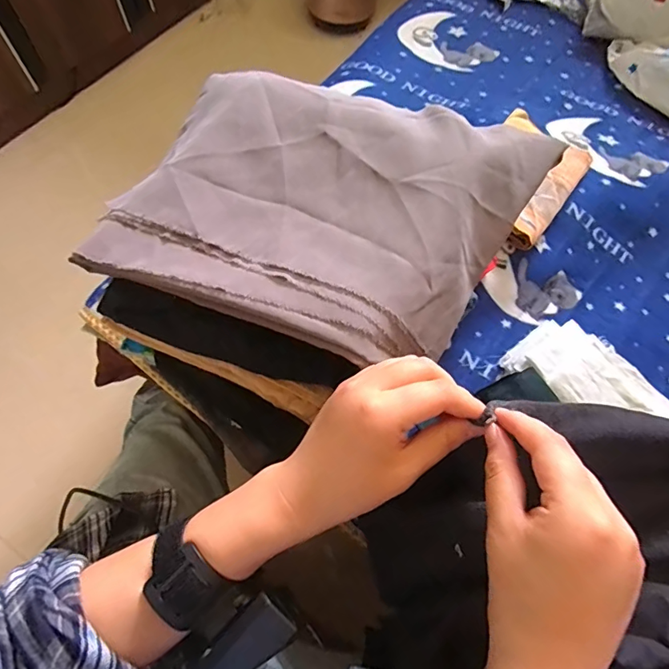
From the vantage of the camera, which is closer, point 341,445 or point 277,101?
point 341,445

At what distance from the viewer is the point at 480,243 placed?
0.358 m

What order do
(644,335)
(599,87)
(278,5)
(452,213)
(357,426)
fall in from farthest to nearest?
1. (278,5)
2. (599,87)
3. (644,335)
4. (452,213)
5. (357,426)

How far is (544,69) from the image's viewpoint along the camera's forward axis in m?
0.807

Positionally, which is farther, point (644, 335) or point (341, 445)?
point (644, 335)

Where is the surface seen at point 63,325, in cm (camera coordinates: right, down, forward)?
(-60.8, -2.0, 102.2)

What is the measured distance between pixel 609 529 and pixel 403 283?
18.4 cm

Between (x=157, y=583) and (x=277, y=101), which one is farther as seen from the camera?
(x=277, y=101)

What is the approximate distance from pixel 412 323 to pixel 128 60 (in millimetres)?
1629

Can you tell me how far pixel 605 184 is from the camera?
2.120ft

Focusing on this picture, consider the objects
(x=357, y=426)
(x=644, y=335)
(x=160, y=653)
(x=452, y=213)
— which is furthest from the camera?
(x=644, y=335)

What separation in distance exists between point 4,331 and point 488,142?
1.070 metres

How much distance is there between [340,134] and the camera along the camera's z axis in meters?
0.388

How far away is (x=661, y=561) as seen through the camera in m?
0.408

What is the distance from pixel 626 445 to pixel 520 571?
211 millimetres

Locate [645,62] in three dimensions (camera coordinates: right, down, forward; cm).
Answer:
(52.4, -45.9, 76.7)

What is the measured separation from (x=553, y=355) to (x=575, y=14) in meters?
0.750

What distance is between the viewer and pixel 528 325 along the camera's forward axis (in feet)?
1.944

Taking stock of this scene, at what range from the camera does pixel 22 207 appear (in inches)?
50.56

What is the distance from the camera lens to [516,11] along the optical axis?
874 mm

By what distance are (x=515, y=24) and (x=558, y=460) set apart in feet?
3.096

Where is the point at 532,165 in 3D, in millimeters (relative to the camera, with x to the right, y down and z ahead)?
(159, -136, 366)

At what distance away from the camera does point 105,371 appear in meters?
0.656
